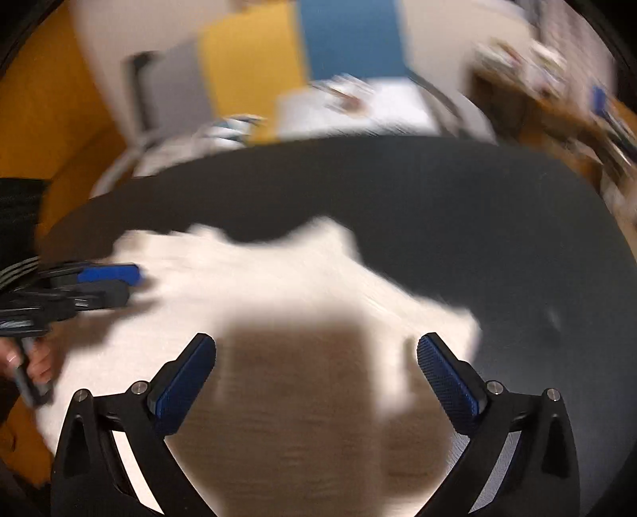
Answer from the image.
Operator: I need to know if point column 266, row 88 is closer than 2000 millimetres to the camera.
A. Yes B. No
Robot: A. Yes
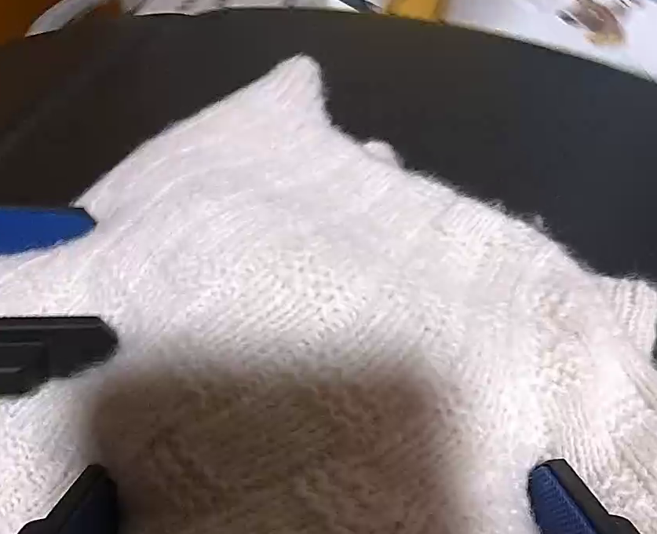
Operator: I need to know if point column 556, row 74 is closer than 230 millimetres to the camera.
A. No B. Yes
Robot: A. No
